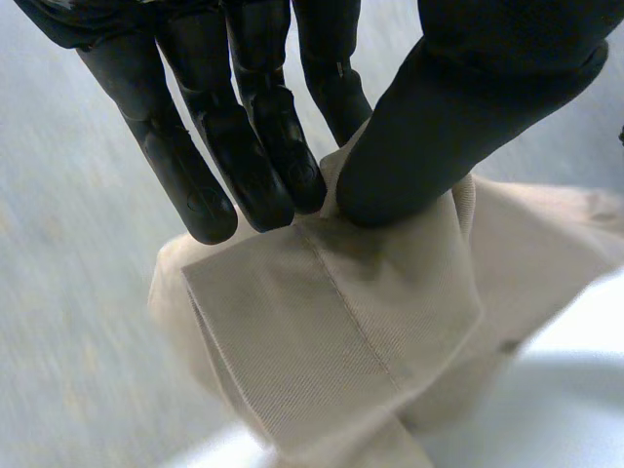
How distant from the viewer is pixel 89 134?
23.25 inches

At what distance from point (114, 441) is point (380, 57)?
0.842 m

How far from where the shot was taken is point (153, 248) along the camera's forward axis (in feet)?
1.993

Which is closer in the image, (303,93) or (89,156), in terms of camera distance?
(89,156)

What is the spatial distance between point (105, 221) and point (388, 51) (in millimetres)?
646

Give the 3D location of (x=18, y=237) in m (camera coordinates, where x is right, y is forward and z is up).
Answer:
(-0.424, 0.545, 0.000)

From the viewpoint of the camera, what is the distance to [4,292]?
533 millimetres

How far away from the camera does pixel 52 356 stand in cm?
54.6

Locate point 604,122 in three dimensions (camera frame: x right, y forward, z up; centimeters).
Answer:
(79.3, 103.3, 31.3)

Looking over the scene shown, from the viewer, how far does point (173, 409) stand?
59.3 centimetres

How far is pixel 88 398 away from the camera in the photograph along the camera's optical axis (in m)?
0.556

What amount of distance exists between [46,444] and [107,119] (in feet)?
1.593

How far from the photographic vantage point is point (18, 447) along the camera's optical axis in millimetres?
522

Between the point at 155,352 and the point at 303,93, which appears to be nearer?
the point at 155,352

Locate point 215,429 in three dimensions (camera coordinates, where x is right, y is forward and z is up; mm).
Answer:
(-156, 611, -309)

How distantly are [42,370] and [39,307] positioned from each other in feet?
0.290

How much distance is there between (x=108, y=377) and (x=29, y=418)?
0.107 metres

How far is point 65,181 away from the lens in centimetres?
57.3

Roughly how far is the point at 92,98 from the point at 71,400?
1.498 feet

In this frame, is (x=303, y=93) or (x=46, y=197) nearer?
(x=46, y=197)

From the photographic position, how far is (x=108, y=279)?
581 mm
